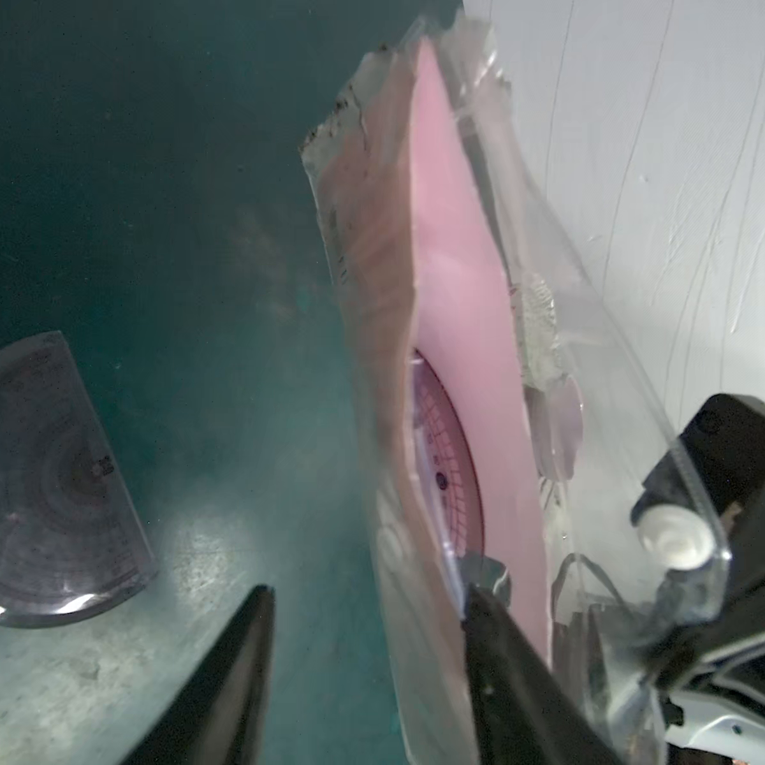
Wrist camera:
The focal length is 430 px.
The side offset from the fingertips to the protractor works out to 4.5 in to the left.
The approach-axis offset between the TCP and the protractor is 1.9 in.
